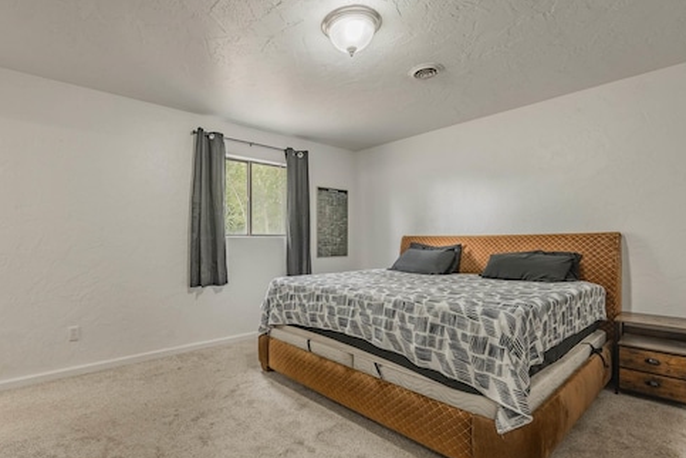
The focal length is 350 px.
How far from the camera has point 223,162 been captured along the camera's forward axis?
12.0ft

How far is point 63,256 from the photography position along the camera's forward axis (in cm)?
270

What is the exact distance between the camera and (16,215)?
8.15 feet

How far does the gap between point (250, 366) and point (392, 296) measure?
1.68 metres

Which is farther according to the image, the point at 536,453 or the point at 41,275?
the point at 41,275

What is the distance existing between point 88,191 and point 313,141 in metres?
2.73

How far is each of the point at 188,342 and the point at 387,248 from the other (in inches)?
111

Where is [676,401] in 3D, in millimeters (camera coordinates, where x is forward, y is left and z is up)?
(2618, -2229, -1180)

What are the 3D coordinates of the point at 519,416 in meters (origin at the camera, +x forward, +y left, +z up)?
(1.58, -0.74, -0.81)

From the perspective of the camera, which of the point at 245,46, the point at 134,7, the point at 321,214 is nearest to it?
the point at 134,7

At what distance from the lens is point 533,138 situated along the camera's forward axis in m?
3.78

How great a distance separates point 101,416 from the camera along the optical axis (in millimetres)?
2086

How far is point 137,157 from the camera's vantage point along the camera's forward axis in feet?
10.4

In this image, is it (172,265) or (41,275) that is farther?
(172,265)

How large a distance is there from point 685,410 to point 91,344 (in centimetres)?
445

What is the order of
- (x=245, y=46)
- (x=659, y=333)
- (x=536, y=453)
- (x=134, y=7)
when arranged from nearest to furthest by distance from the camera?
(x=536, y=453), (x=134, y=7), (x=245, y=46), (x=659, y=333)

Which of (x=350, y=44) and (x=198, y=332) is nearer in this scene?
(x=350, y=44)

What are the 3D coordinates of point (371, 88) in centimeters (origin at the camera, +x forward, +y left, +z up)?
(320, -22, 121)

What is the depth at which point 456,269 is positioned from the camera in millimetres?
3962

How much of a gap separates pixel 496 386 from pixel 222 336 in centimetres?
294

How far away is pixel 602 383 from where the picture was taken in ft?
8.71

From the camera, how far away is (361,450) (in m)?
1.89

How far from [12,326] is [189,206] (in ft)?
5.71
